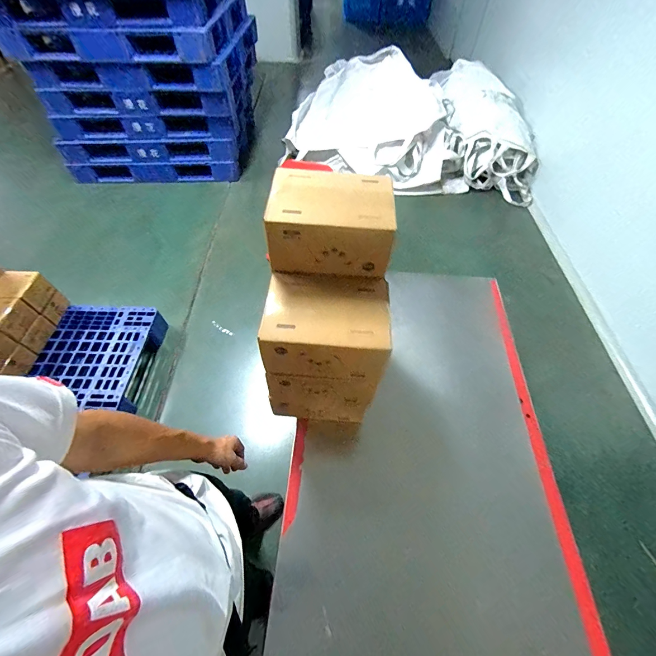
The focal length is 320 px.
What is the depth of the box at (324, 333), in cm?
60.2
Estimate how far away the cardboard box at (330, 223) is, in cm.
60.4
